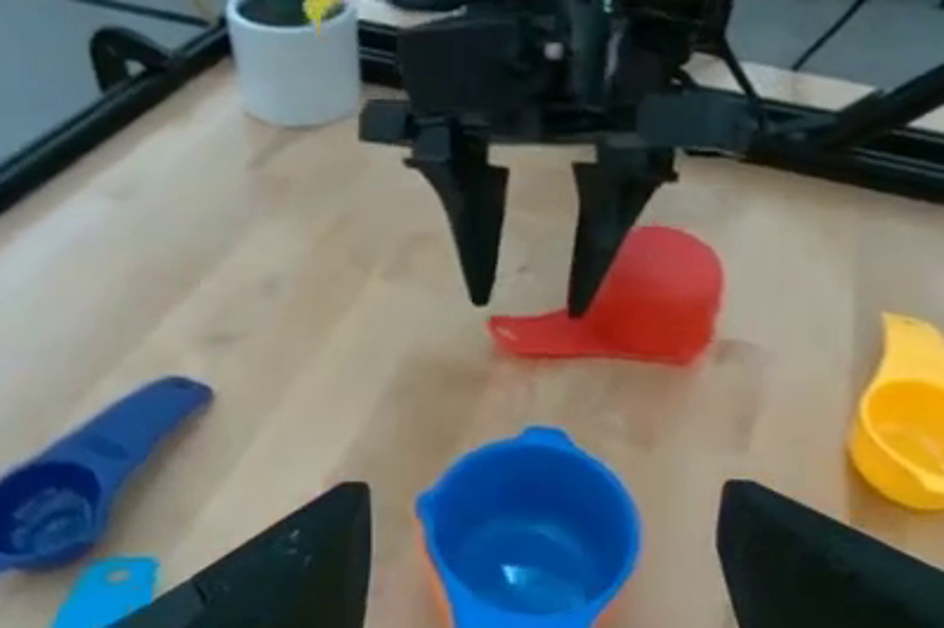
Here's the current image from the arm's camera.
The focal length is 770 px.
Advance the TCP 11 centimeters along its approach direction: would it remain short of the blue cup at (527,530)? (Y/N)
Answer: Y
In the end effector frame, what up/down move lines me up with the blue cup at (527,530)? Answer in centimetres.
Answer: The blue cup at (527,530) is 11.5 centimeters down.
